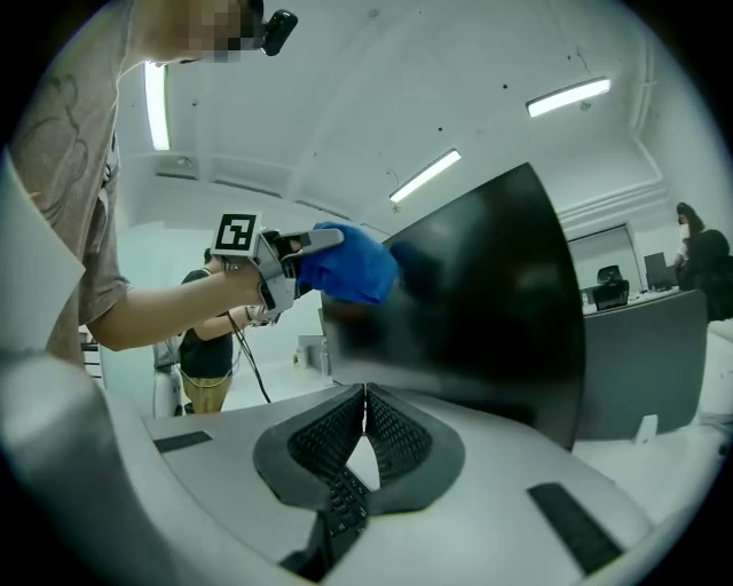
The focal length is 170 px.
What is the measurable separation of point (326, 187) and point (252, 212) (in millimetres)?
3208

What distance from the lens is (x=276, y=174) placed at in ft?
7.555

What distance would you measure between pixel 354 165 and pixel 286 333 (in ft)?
8.987

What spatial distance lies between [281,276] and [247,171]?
10.739ft

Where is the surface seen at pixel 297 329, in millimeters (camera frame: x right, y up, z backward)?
(-969, -449, -2290)

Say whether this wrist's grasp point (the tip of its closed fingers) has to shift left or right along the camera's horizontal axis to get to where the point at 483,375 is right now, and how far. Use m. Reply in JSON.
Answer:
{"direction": "right", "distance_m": 0.161}

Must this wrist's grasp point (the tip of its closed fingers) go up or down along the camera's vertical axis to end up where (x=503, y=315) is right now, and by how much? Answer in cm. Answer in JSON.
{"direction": "up", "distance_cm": 3.1}

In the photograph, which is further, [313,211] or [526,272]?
[313,211]

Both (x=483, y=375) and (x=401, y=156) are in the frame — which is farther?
(x=401, y=156)

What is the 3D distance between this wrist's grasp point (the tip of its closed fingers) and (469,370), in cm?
18.6

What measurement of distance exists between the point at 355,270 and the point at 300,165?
9.086 ft

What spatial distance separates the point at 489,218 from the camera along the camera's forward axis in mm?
175

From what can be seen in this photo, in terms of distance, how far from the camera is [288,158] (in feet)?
6.688

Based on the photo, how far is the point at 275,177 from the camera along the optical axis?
236.4 cm

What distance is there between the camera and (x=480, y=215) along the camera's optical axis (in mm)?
184

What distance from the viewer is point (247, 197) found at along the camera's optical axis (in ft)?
7.421

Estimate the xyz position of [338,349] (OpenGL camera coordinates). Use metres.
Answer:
(-0.086, -0.160, -0.508)

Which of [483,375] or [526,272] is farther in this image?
[483,375]

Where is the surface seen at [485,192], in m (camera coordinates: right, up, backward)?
(0.149, 0.132, -0.174)

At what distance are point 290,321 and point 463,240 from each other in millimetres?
2393

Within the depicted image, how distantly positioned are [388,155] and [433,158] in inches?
28.36

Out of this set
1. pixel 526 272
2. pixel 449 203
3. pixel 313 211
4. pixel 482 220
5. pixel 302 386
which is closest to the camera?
pixel 526 272

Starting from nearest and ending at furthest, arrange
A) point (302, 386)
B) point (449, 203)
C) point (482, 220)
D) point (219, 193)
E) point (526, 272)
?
point (526, 272), point (482, 220), point (449, 203), point (302, 386), point (219, 193)

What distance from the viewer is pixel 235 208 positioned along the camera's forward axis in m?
2.104

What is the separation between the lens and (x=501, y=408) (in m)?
0.169

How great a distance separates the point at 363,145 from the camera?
2.020 m

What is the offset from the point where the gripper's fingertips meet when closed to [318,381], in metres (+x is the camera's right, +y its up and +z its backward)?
(-0.269, -0.436, -0.814)
